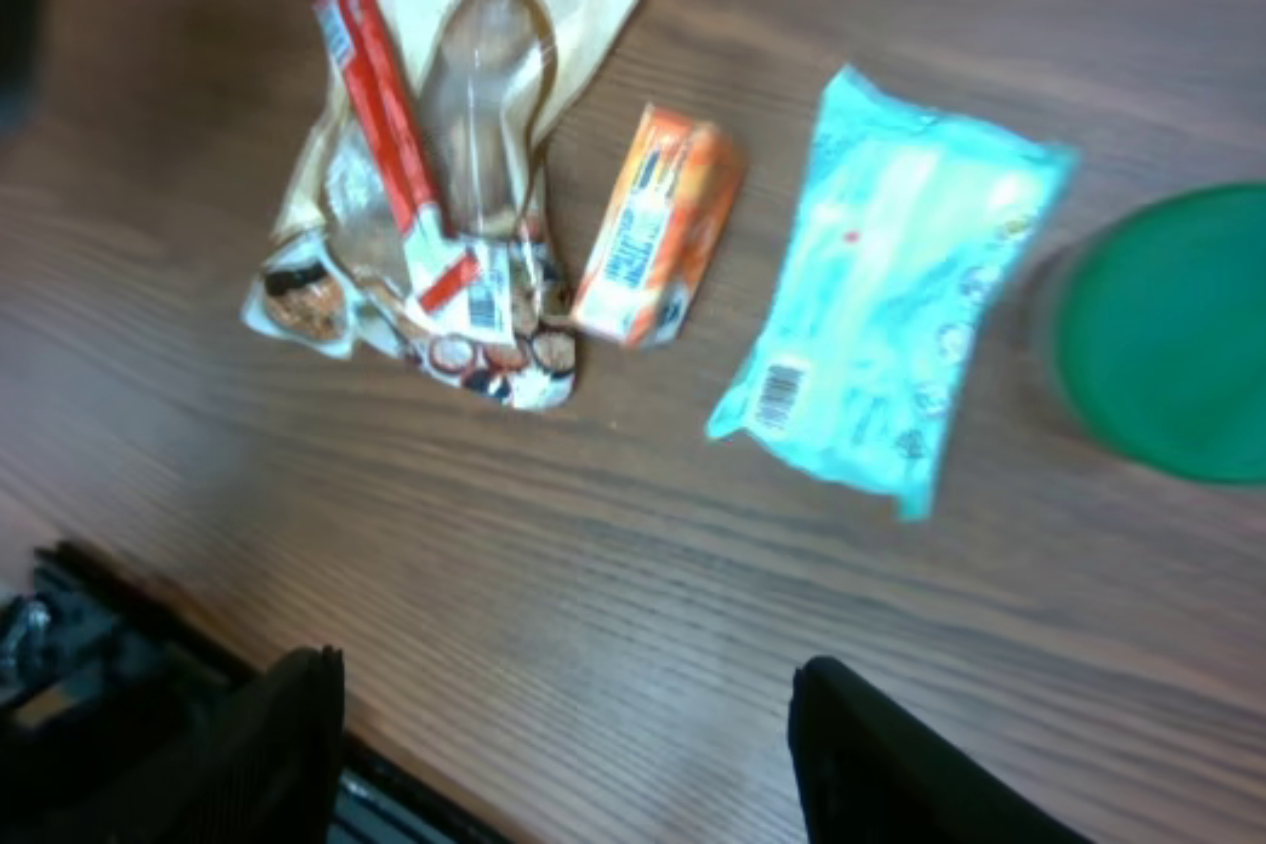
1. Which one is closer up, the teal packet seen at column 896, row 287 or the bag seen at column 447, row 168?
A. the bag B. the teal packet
B
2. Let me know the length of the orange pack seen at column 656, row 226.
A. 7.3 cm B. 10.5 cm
A
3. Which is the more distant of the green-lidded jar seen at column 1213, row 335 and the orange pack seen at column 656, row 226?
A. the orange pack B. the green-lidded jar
A
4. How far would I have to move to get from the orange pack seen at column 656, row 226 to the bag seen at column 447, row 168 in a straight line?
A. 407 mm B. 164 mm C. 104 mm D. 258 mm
C
